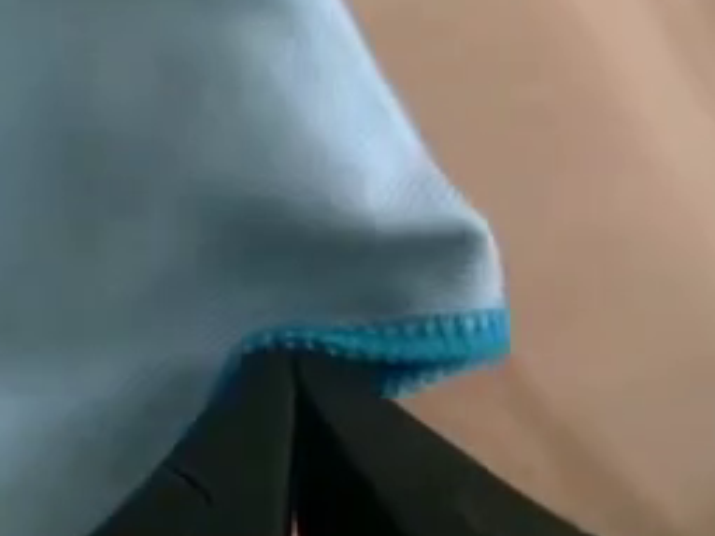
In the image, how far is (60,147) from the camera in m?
0.10

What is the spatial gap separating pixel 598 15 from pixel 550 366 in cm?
5.5

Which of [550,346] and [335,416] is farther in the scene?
[550,346]

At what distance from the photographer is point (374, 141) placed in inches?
4.65

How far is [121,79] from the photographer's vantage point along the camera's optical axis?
0.10 m

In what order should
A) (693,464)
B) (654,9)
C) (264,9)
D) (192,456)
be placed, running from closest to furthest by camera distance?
(192,456) < (264,9) < (654,9) < (693,464)

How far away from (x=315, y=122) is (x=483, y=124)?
0.03 m

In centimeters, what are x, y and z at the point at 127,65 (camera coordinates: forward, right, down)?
(10.5, -2.8, -2.4)

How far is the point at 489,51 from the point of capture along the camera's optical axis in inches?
5.21

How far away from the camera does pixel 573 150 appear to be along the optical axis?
144 mm

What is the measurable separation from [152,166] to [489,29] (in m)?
0.05

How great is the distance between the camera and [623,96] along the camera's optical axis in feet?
0.48

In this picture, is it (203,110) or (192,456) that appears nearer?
(192,456)

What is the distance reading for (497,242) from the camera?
0.14 metres

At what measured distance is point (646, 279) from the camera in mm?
158

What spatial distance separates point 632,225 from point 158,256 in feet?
0.26

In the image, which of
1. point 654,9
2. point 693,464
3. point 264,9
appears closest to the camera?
point 264,9

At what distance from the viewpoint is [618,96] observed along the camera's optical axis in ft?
0.48

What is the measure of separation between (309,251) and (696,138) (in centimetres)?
7.2

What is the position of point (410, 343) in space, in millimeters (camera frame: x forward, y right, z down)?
(121, 6, 10)

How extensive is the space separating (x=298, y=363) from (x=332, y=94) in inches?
1.37

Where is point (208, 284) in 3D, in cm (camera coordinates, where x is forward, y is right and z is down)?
(11.6, -1.9, 0.2)

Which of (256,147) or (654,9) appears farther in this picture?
(654,9)
